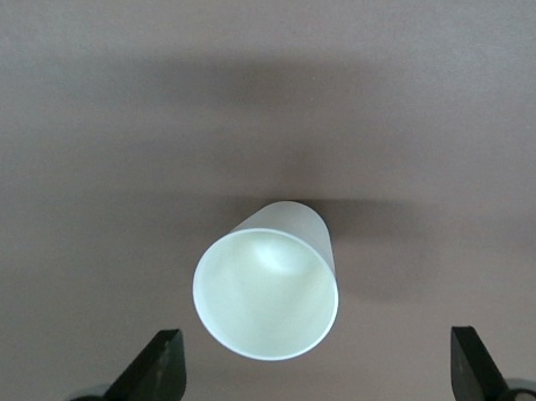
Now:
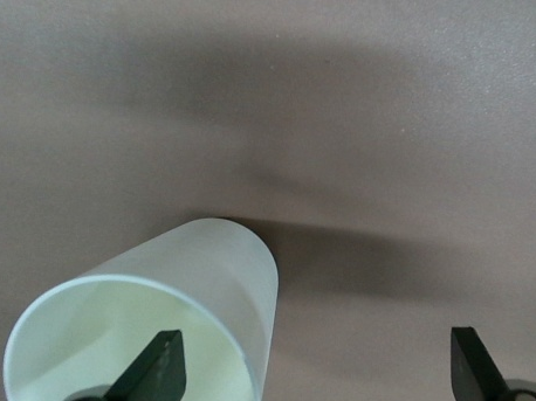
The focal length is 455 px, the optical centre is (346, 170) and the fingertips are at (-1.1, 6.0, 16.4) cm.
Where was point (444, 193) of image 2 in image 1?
[432, 167]
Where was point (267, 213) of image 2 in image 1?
[317, 193]
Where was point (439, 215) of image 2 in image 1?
[430, 183]
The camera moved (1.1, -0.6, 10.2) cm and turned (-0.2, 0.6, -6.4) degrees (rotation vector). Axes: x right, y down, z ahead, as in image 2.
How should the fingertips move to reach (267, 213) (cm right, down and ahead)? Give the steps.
In image 1: (317, 193)
Lens distortion: small
With the camera's turn undone = (317, 193) rotated by (0.2, -0.6, 6.4) degrees = (310, 188)
Parallax in x = 310 - 267 = 43 px
Pixels from centre = 310 - 346 = -36 px
Depth = (focal length · move right - pixels from centre · move ahead) / parallax = (455 · 1.1 - (-36) · 10.2) / 43 = (500.5 - (-367.2)) / 43 = 867.7 / 43 = 20.2 cm
Right of the camera = (x - centre x) · depth / focal length = (267 - 346) · 20.2 / 455 = -3.5 cm
Down from the camera = (y - centre y) · depth / focal length = (213 - 170) · 20.2 / 455 = 1.9 cm
Offset = (right, down, depth) - fingertips = (-3.5, 1.9, 20.2) - (-1.1, 6.0, 16.4) = (-2.4, -4.1, 3.8) cm
Is that point where the fingertips would close? no
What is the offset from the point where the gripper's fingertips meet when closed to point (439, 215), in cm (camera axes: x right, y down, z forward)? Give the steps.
In image 1: (430, 183)
Lens distortion: small
With the camera's turn undone = (430, 183) rotated by (0.2, -0.6, 6.4) degrees = (423, 190)
Parallax in y = 190 - 215 = -25 px
Pixels from centre = 190 - 170 = 20 px
Depth = (focal length · move down - pixels from centre · move ahead) / parallax = (455 · (-0.6) - 20 · 10.2) / (-25) = (-273 - 204) / (-25) = -477 / (-25) = 19.1 cm
Right of the camera = (x - centre x) · depth / focal length = (439 - 346) · 19.1 / 455 = 3.9 cm
Down from the camera = (y - centre y) · depth / focal length = (215 - 170) · 19.1 / 455 = 1.9 cm
Offset = (right, down, depth) - fingertips = (3.9, 1.9, 19.1) - (-1.1, 6.0, 16.4) = (5.0, -4.1, 2.7) cm
Is that point where the fingertips would close? no
